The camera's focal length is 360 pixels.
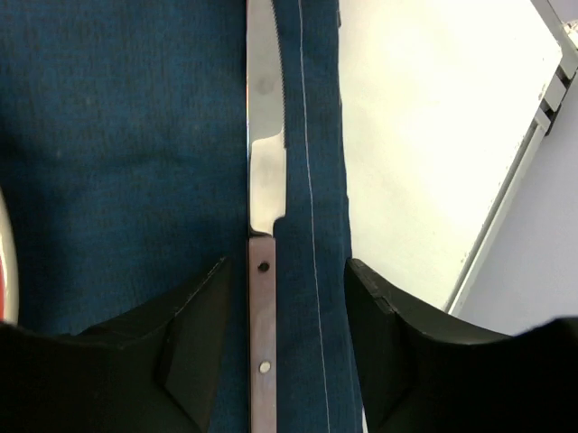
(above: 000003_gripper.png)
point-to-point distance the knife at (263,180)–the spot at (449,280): 141 mm
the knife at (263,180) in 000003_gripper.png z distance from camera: 151 mm
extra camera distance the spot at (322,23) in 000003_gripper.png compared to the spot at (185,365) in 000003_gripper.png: 66 mm
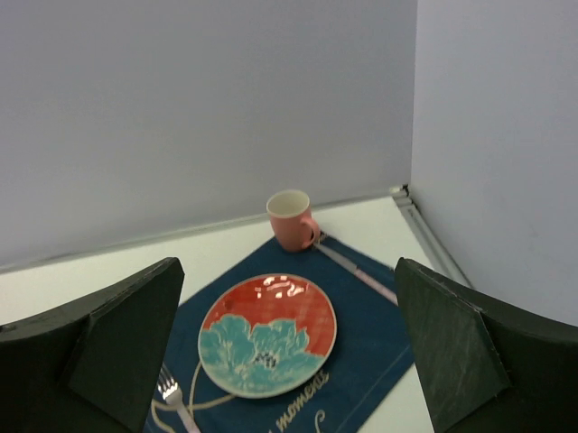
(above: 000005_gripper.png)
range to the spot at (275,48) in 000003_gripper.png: 145 mm
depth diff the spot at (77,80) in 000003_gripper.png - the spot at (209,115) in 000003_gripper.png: -20 mm
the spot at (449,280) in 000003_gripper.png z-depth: 219 mm
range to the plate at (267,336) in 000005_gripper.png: 558 mm
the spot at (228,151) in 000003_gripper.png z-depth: 143 mm
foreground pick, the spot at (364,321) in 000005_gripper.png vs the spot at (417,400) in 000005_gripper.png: the spot at (417,400) in 000005_gripper.png
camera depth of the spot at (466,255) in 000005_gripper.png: 616 mm
